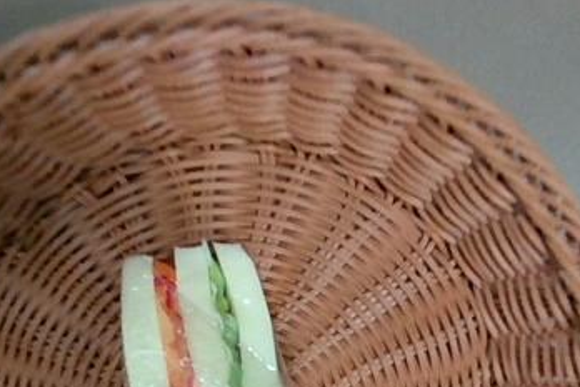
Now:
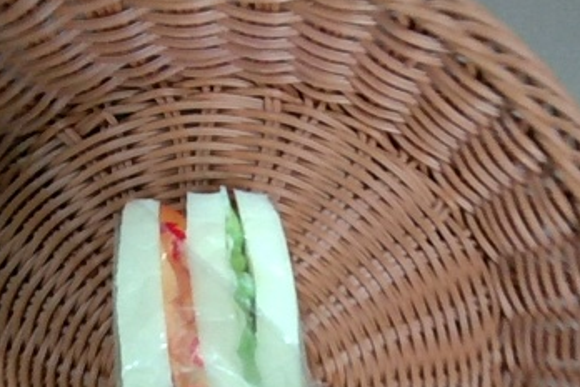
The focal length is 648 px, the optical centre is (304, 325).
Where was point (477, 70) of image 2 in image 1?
[448, 126]
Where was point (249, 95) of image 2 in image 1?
[246, 151]
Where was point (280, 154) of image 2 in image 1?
[277, 202]
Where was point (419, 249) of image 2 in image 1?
[408, 280]
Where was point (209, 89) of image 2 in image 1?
[209, 147]
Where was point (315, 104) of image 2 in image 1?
[307, 155]
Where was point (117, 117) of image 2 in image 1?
[128, 178]
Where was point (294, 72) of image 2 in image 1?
[286, 129]
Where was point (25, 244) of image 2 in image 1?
[51, 296]
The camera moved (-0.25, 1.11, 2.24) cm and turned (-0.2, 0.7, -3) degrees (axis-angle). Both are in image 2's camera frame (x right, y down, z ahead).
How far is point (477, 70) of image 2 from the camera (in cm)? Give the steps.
Same point in image 1: (448, 126)
Lens distortion: small
Corrected for the turn = (448, 126) rotated by (0.2, -0.7, 3) degrees = (450, 132)
Disparity in y = 132 - 70 = 62 px
Pixels from centre = 132 - 325 = -193 px
Depth = (focal length · move down - pixels from centre · move ahead) / disparity = (648 · 1.11 - (-193) · 2.24) / 62 = (719.28 - (-432.32)) / 62 = 1151.6 / 62 = 18.6 cm
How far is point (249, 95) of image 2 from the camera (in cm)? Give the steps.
Same point in image 1: (246, 151)
Lens distortion: small
Corrected for the turn = (246, 151) rotated by (0.2, -0.7, 3) degrees = (247, 145)
Disparity in y = 145 - 95 = 50 px
Pixels from centre = 145 - 325 = -180 px
Depth = (focal length · move down - pixels from centre · move ahead) / disparity = (648 · 1.11 - (-180) · 2.24) / 50 = (719.28 - (-403.2)) / 50 = 1122.48 / 50 = 22.4 cm
